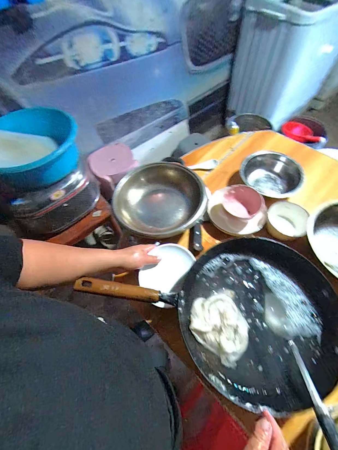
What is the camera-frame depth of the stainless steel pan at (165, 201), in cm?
64.9
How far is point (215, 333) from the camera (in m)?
0.460
